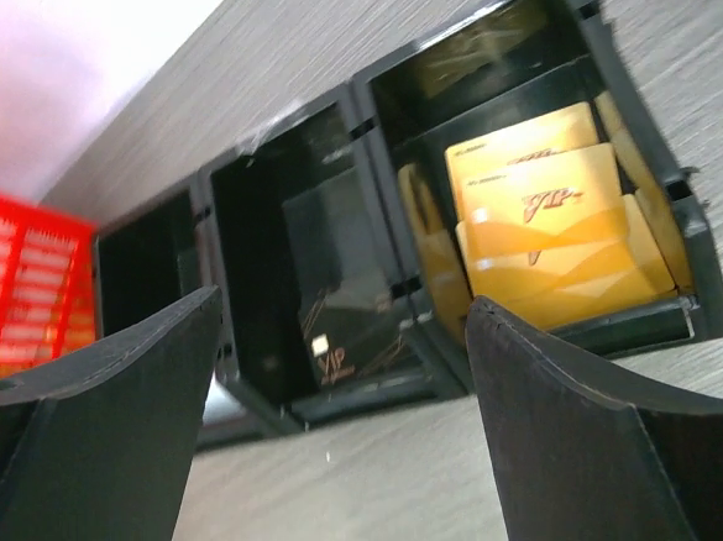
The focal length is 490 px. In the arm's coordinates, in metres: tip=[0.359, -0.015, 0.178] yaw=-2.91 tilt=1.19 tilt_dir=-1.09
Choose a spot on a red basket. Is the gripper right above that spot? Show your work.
Red basket: at (22, 284)
Going straight down, the gripper lands at: (444, 322)
Offset right in the image ≈ -0.311 m
Offset up in the image ≈ 0.036 m
Image right, in the arm's axes = (cos(yaw), sin(yaw)) = (cos(-2.91), sin(-2.91)) = (-0.973, -0.230)
Image up, in the arm's axes = (-sin(yaw), cos(yaw)) = (0.230, -0.973)
Move = offset right · image right + offset up · image up = -0.311 · (-0.973, -0.230) + 0.036 · (0.230, -0.973) = (0.311, 0.037) m
New position = tip + move = (0.359, -0.015) + (0.311, 0.037) = (0.670, 0.022) m
Length of the move = √(0.311² + 0.037²) = 0.313 m
Lined up (within 0.02 m)? 0.313 ≥ 0.02, so no
